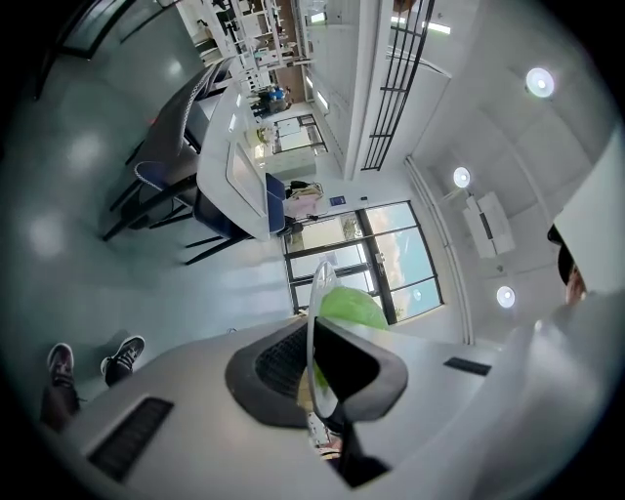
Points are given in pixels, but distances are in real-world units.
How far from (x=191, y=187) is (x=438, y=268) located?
18.729 feet

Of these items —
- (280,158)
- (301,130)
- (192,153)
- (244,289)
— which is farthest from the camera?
(301,130)

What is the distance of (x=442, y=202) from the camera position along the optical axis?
370.8cm

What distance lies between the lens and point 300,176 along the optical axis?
465.9 cm

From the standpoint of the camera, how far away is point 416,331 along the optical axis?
3306mm

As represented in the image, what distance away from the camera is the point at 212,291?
1218 mm

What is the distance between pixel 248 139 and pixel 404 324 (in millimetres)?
4864

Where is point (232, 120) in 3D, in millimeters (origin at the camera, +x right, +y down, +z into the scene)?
(-426, -693, 603)

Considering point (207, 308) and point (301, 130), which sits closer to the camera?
point (207, 308)

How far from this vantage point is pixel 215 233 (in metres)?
1.418

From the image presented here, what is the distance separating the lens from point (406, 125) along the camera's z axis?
2869mm

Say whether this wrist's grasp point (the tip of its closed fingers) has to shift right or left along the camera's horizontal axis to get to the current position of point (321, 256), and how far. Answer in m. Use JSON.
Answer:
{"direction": "right", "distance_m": 0.310}

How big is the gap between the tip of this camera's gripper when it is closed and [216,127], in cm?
75.1

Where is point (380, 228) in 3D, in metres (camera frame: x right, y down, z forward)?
(2.180, -0.609, 4.386)

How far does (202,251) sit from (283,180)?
13.634 ft

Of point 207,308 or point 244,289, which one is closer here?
point 207,308

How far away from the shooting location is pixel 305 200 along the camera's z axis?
4.043 metres

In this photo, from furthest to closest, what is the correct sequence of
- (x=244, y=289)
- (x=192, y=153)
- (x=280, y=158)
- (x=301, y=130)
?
(x=301, y=130) > (x=280, y=158) > (x=244, y=289) > (x=192, y=153)

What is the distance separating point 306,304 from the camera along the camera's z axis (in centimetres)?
407.4

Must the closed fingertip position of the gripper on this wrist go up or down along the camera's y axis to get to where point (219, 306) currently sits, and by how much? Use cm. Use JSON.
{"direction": "down", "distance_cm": 52.3}

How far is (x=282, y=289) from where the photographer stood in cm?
349.4

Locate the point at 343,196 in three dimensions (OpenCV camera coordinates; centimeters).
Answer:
(100.8, -158.7, 444.2)

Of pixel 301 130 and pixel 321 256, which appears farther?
pixel 301 130

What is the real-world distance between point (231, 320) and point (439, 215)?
5.447 meters

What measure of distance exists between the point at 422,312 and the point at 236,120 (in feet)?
18.651

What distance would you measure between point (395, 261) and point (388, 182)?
268.1 centimetres

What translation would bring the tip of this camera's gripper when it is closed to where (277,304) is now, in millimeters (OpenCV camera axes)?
(-699, 1133, 2819)
